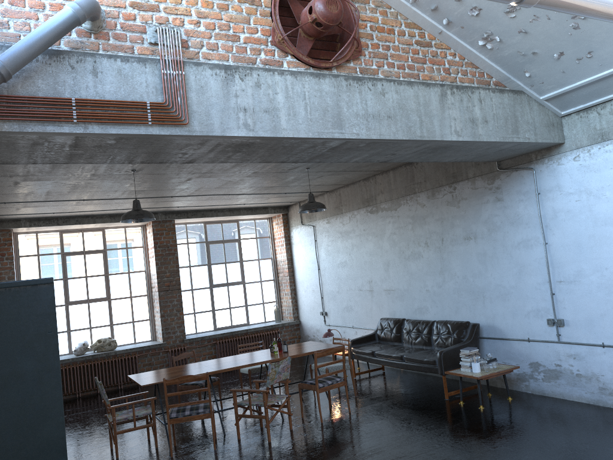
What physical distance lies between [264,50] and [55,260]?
30.3ft

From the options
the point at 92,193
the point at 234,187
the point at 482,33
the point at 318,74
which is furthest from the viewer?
the point at 234,187

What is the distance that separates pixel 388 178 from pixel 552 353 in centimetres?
441

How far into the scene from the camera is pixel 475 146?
655 cm

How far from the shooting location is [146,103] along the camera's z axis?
4.42 metres

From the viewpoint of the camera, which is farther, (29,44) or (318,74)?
(318,74)

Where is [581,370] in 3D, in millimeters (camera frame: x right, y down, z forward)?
(3629, 1852, 7003)

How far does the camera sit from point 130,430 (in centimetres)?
702

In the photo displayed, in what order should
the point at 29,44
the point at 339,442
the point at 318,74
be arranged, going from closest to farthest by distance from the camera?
the point at 29,44 → the point at 318,74 → the point at 339,442

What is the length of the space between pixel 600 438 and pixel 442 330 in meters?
3.23

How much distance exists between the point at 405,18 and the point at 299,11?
133 cm

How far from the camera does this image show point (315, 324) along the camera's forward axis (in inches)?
525

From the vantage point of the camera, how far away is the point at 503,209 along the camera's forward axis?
7958mm

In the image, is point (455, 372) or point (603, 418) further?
point (455, 372)

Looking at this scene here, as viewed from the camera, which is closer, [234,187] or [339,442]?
[339,442]

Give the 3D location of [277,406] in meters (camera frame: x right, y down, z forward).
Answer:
(-0.40, 2.46, 7.40)

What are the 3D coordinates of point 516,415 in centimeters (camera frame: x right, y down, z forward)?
(268, 237, 677)

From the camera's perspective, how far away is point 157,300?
12589 millimetres

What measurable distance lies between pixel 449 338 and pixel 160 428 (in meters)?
4.73

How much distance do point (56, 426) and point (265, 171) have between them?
6164 millimetres

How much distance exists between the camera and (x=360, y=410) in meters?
7.83

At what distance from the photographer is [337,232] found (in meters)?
12.1

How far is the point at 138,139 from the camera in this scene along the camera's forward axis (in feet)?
14.9
